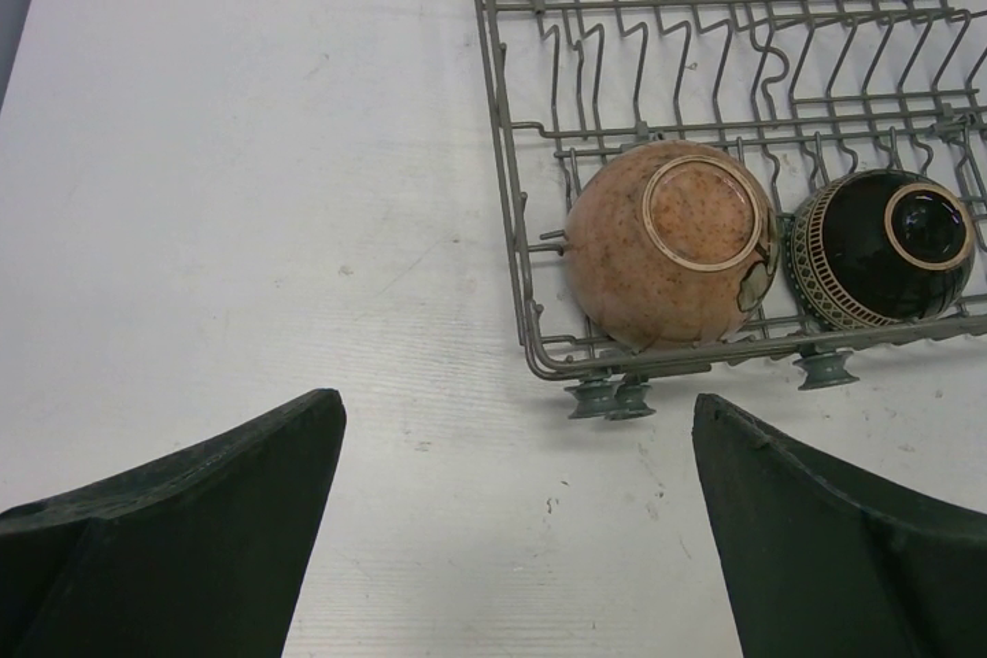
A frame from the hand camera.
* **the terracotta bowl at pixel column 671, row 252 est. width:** 0.118 m
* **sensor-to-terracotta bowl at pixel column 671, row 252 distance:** 0.316 m
